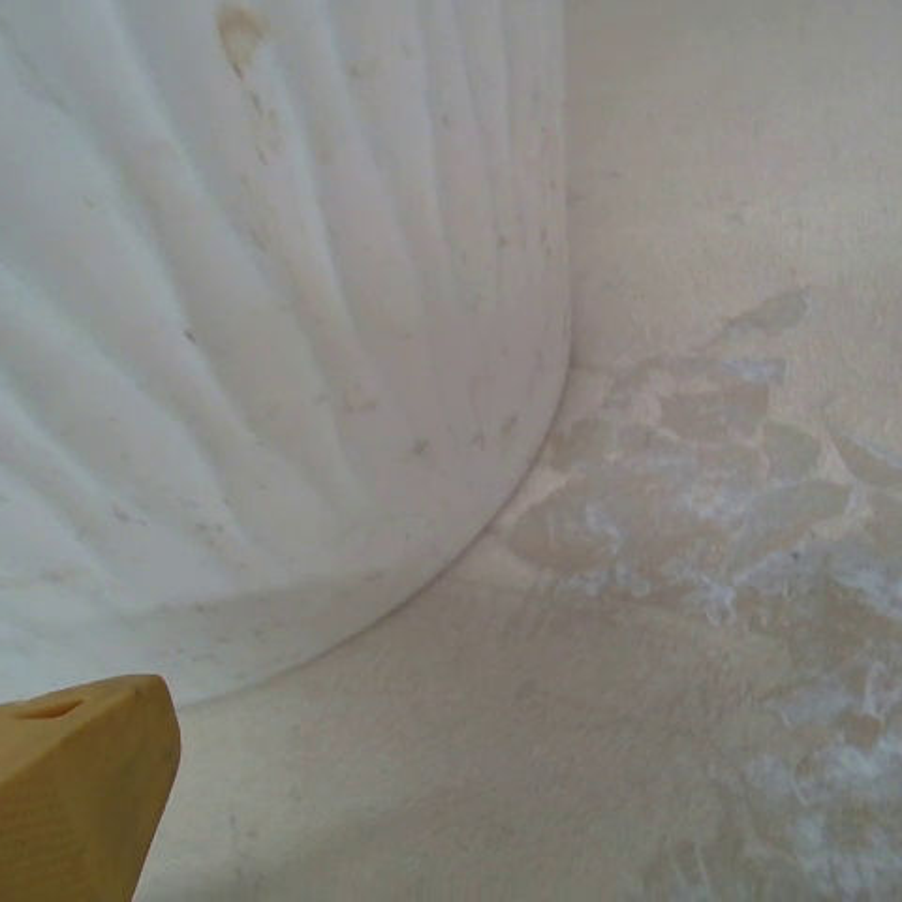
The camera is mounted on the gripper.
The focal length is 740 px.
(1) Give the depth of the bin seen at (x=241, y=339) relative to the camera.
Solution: about 95 millimeters
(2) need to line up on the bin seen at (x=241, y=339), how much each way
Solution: 39 millimeters to the left / 42 millimeters up
